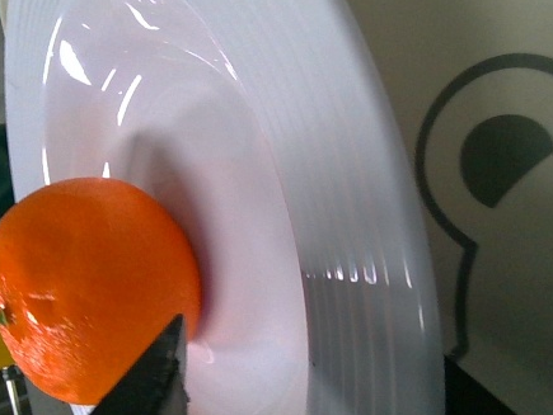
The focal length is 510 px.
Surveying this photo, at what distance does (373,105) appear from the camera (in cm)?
7.1

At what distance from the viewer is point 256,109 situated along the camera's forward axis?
3.58 inches

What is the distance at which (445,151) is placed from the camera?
0.314 feet

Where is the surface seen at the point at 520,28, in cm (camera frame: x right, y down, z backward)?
(3.8, -2.8, -8.2)

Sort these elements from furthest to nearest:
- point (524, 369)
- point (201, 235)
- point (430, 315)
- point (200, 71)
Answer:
point (201, 235)
point (200, 71)
point (524, 369)
point (430, 315)

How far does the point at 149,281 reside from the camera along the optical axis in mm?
149

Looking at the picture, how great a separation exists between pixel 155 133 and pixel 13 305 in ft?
0.23

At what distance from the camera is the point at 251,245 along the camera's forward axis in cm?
14.1

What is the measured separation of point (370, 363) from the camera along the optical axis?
3.16 inches

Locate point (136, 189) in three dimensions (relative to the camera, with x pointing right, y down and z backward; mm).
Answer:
(-47, -6, -167)

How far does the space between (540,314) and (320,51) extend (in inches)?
2.25

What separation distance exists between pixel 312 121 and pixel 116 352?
0.10 meters

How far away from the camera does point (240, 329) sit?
154 mm

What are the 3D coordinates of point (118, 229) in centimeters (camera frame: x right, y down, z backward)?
(-4.8, 0.7, -15.0)

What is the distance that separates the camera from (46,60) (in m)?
0.18

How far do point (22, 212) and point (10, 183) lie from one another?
18.6cm

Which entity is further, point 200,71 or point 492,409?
point 200,71

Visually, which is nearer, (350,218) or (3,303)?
(350,218)

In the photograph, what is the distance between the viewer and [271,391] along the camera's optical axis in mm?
145

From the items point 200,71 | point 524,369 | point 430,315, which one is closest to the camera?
point 430,315

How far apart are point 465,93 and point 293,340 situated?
7.5 centimetres

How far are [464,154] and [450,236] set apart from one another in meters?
0.02

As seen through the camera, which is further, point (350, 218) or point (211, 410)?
point (211, 410)
